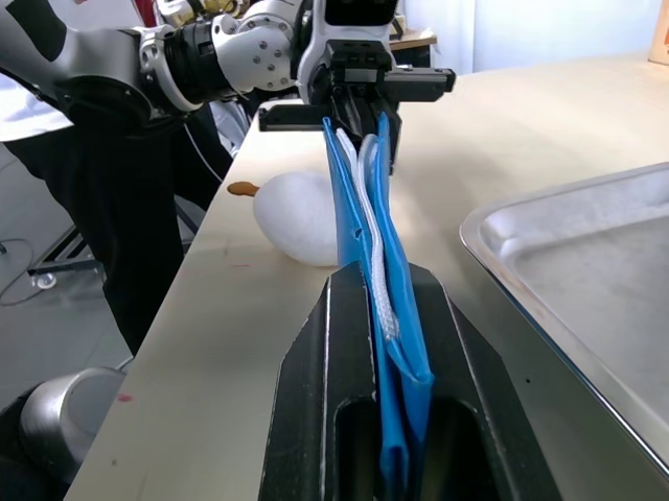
How much farther than the shiny shallow steel tray at column 586, row 261 is the point at column 82, row 122 from the camera in centimeters? Leave out the unit. If it isn't there, say "skip". Answer: 8.4
camera distance: the point at column 338, row 135 less than the point at column 111, row 71? Answer: yes
